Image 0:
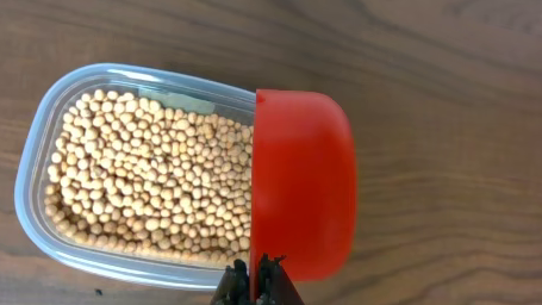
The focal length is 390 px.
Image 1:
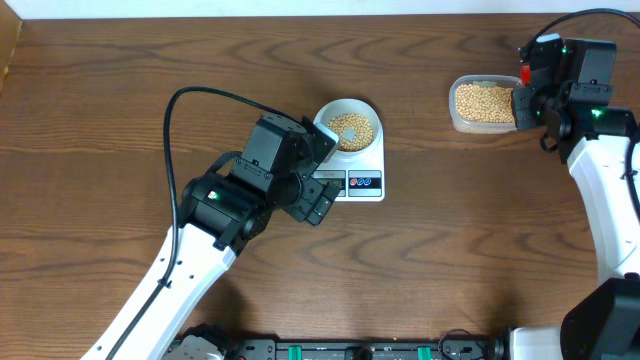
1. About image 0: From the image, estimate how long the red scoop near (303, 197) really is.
It's about 5.5 cm long.
